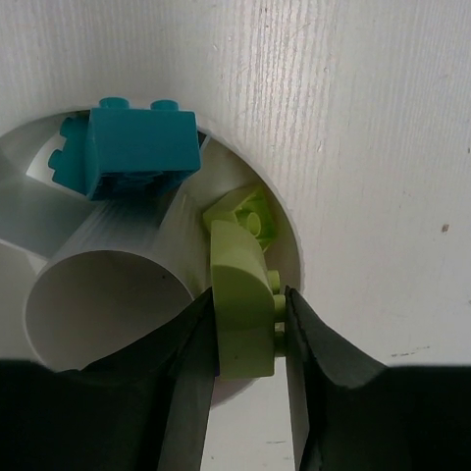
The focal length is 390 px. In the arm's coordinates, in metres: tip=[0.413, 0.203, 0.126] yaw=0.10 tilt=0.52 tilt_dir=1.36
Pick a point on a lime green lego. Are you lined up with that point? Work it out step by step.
Lime green lego: pixel (242, 206)
Spot straight below the gripper: (250, 283)
Offset right in the picture ≈ 0.003 m
Offset up in the picture ≈ 0.015 m
Picture right, in the arm's axes = (cos(yaw), sin(yaw)) = (cos(0.10), sin(0.10)) = (0.995, 0.100)
Picture up, in the arm's axes = (-sin(yaw), cos(yaw)) = (-0.100, 0.995)
Move = offset right * picture right + offset up * picture up = 0.003 * (0.995, 0.100) + 0.015 * (-0.100, 0.995) = (0.001, 0.015) m
Goal = tip + move = (0.413, 0.203) + (0.001, 0.015) = (0.414, 0.218) m
Distance to move = sqrt(0.001^2 + 0.015^2) = 0.015 m
Lined up (within 0.02 m)? 0.015 < 0.02, so yes
